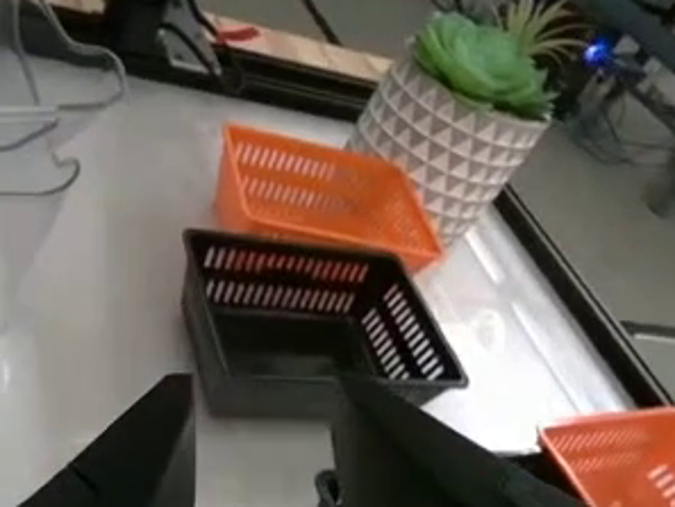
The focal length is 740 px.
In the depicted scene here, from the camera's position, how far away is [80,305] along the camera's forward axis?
422 mm

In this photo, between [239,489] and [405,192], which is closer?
[239,489]

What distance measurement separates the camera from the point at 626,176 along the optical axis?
11.747 ft

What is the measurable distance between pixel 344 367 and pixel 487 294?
0.192 meters

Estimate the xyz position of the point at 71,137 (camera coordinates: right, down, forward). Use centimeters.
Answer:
(-20.2, -8.8, 54.6)

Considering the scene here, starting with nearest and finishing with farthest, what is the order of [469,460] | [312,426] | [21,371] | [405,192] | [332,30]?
[469,460]
[21,371]
[312,426]
[405,192]
[332,30]

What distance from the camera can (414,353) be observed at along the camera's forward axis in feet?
1.559

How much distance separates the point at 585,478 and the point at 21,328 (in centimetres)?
36.0

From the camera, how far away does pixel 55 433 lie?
1.148ft

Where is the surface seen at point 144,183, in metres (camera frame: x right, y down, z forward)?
(-0.145, -0.052, 0.544)

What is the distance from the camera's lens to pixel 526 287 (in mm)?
673

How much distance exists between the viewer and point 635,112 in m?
4.008

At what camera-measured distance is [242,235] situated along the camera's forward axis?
451mm

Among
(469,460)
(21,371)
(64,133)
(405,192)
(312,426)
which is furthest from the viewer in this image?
(405,192)

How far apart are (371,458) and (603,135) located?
13.354 ft

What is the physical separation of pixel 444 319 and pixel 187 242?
9.25 inches

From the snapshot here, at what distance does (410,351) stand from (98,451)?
40.9 centimetres

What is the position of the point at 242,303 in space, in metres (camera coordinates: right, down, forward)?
(-0.063, 0.033, 0.476)

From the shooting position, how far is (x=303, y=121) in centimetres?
73.3

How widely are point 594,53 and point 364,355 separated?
3609 mm

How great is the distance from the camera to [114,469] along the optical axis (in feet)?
0.235

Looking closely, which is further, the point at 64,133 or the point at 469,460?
the point at 64,133
